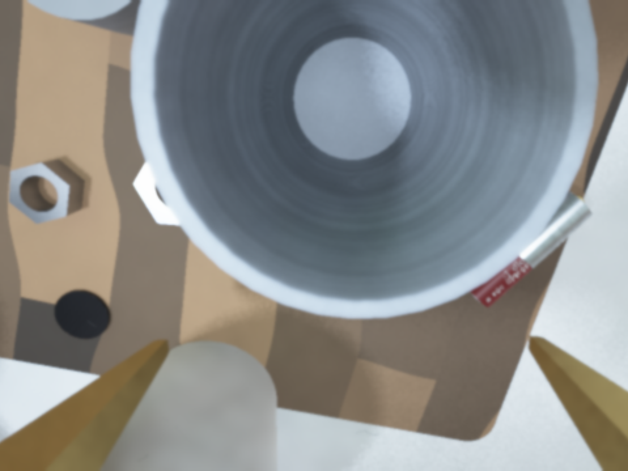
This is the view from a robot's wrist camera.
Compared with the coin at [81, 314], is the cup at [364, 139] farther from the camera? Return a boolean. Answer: false
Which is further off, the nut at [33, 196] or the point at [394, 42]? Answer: the nut at [33, 196]
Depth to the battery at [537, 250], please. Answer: approximately 6.1 in
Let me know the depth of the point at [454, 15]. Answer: approximately 3.5 in
